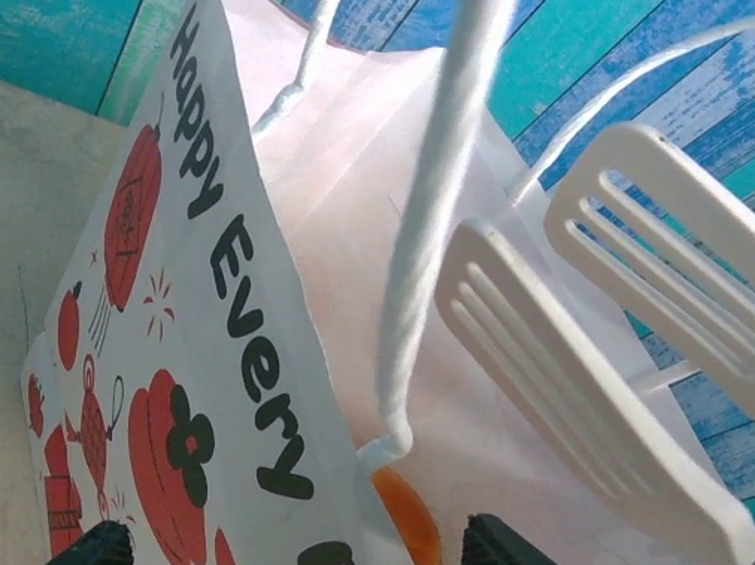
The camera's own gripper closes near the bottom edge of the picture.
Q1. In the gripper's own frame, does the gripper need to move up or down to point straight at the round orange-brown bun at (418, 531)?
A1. Down.

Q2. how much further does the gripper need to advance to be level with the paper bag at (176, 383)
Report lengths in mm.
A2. 65 mm.

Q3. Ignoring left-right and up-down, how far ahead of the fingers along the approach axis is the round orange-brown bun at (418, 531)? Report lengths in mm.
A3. 87 mm.

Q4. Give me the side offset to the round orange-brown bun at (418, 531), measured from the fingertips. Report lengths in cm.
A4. 4.4 cm right.

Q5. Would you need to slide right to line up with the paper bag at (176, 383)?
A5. No.

